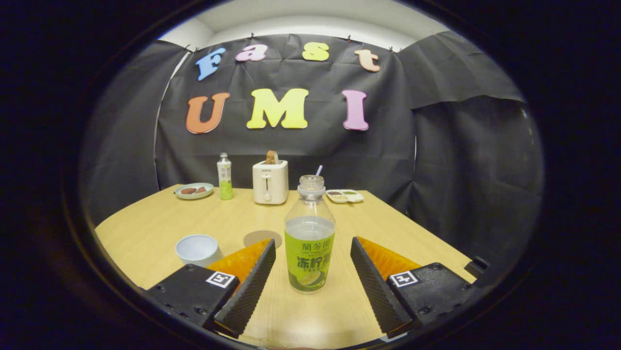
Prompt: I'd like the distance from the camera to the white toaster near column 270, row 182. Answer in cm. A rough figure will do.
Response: 55 cm.

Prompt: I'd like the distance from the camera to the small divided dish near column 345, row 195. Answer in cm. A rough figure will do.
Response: 68 cm.

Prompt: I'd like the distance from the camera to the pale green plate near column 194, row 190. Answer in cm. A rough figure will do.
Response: 59 cm.

